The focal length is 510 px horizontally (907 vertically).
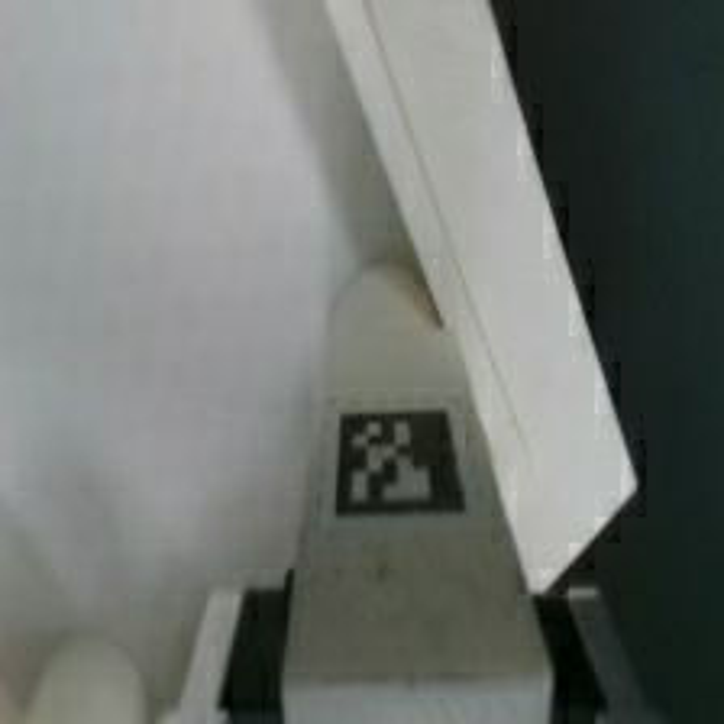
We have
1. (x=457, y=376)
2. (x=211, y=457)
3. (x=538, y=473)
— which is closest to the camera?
(x=457, y=376)

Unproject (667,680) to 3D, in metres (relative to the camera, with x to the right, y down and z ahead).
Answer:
(0.105, 0.064, 0.180)

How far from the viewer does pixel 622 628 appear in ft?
0.571

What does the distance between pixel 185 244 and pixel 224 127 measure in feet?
0.070

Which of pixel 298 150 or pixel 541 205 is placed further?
pixel 298 150

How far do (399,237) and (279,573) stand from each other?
0.232 ft

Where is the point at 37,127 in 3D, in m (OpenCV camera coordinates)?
(-0.085, -0.033, 0.131)

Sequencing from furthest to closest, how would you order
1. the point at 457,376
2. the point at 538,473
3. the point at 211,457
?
1. the point at 211,457
2. the point at 538,473
3. the point at 457,376

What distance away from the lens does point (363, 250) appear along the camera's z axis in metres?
0.142

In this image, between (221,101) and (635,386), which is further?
(635,386)

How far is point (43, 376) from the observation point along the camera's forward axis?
0.145 m

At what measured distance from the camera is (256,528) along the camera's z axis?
0.518 feet

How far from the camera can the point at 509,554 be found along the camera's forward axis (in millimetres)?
69

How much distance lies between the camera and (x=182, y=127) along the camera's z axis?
133 millimetres

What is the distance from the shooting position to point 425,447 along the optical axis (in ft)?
0.270

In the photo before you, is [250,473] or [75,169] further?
[250,473]

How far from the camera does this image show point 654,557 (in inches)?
6.65

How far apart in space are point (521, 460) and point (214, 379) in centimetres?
8.6

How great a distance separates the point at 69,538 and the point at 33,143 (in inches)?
2.62

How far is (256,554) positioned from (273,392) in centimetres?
3.2

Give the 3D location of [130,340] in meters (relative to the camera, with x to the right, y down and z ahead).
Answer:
(-0.066, -0.002, 0.144)

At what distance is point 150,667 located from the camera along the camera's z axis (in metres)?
0.166
